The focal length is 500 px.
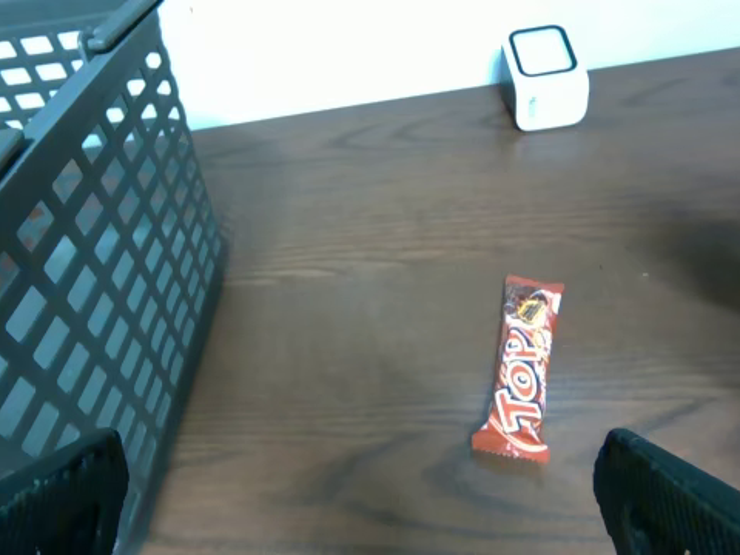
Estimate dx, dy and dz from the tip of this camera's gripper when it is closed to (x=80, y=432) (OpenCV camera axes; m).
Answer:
(-0.155, 0.051, 0.172)

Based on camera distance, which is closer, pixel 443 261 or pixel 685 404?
pixel 685 404

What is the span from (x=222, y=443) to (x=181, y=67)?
21.16 inches

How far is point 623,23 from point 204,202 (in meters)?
0.621

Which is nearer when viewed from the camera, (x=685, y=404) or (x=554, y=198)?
(x=685, y=404)

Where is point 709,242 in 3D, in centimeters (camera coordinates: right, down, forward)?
(32.6, -3.3, 48.4)

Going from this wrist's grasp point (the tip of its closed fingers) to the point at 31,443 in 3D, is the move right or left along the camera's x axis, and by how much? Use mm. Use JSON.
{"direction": "left", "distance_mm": 156}

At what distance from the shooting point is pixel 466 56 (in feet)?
2.329

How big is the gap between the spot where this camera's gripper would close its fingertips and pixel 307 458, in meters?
0.313

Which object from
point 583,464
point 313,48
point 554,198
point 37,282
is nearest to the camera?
point 37,282

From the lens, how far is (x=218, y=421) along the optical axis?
0.417m

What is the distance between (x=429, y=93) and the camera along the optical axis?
0.743m

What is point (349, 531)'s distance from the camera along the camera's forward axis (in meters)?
0.348

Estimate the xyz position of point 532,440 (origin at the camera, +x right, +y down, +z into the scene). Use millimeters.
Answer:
(115, 115, 357)

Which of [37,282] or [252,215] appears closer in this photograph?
[37,282]

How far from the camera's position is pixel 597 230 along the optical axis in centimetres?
51.3

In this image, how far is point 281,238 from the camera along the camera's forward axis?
56.4 centimetres

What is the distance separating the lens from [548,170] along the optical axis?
588mm

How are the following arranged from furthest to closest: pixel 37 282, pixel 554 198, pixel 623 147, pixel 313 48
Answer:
pixel 313 48 > pixel 623 147 > pixel 554 198 > pixel 37 282

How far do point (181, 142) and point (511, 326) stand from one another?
31.1 cm

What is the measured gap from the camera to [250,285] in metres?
0.519

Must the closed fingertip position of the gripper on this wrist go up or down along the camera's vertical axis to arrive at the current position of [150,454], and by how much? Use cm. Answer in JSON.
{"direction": "down", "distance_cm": 9.1}

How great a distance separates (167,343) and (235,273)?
169 mm

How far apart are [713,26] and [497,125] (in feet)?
1.137

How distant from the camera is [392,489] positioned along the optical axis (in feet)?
1.195

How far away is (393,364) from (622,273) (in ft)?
0.763

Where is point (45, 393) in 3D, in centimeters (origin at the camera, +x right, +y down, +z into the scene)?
(-15.9, 5.7, 23.9)
